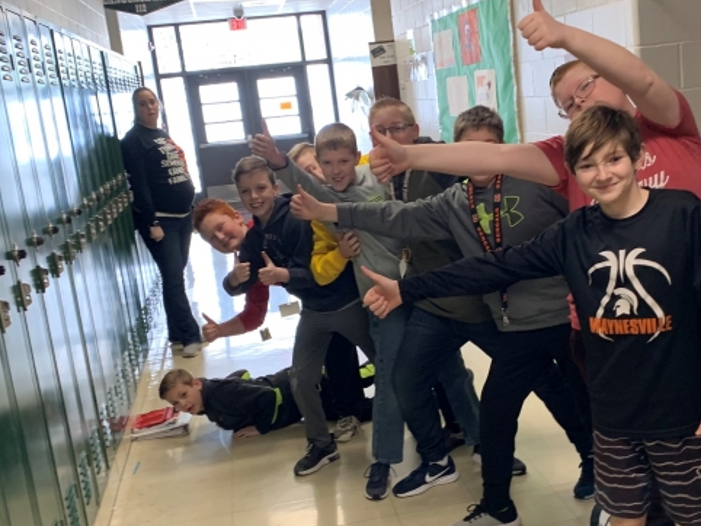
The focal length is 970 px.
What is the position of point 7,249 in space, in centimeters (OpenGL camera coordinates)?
(-96, 4, -289)

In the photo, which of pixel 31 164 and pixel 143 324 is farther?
pixel 143 324

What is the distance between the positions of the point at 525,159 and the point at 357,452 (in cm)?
192

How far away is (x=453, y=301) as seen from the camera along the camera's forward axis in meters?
3.18

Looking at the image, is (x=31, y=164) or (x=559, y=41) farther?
(x=31, y=164)

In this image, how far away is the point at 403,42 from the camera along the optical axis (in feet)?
30.6

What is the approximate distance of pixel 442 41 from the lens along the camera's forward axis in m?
7.59

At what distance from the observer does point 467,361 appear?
213 inches

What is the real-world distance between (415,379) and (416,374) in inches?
1.0

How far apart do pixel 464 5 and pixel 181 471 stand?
400cm

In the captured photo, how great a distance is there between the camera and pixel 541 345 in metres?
2.90

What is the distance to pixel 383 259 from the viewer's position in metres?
3.55

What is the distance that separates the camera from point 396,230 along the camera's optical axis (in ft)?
9.93

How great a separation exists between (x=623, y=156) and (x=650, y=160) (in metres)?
0.34

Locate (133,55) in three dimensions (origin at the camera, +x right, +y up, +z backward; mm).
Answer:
(-2582, 2479, -12204)

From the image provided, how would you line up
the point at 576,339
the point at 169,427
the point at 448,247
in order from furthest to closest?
the point at 169,427
the point at 448,247
the point at 576,339

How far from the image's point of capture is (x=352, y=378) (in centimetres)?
442

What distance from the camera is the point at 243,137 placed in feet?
56.0

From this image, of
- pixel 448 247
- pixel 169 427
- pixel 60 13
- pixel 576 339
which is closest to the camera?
pixel 576 339

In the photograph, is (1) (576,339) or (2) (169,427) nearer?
(1) (576,339)

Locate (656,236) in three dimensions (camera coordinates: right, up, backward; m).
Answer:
(0.67, 0.06, -2.09)

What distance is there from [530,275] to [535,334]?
55 centimetres

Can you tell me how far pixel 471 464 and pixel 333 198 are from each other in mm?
1186
